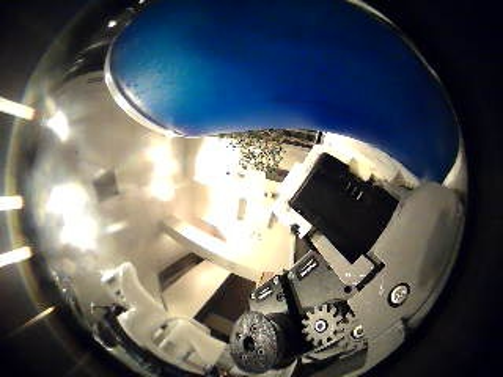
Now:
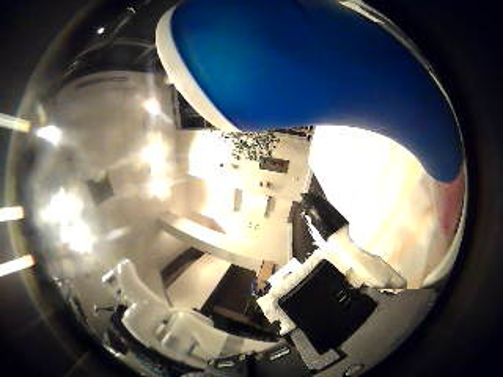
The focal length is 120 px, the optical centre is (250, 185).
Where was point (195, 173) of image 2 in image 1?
[201, 179]
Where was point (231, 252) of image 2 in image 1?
[232, 260]
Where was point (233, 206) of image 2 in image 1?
[236, 215]
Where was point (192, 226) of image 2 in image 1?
[194, 232]
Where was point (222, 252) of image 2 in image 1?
[222, 260]
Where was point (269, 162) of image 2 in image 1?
[276, 173]
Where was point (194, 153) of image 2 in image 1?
[200, 159]
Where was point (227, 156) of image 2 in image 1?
[234, 165]
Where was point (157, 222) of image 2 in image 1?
[160, 225]
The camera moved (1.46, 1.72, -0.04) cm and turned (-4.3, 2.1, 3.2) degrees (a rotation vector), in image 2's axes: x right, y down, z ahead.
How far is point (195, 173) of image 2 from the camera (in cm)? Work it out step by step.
Match in image 1: (201, 179)
Lens distortion: small
With the camera's turn undone = (201, 179) rotated by (4.3, -2.1, -3.2) degrees = (195, 173)
Parallax in x = 195 - 195 = 0 px, too small to triangulate
Estimated depth ~ 324.5 cm
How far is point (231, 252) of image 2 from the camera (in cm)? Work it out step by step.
Match in image 1: (232, 260)
Lens distortion: too large to triangulate
Estimated depth ~ 239.9 cm
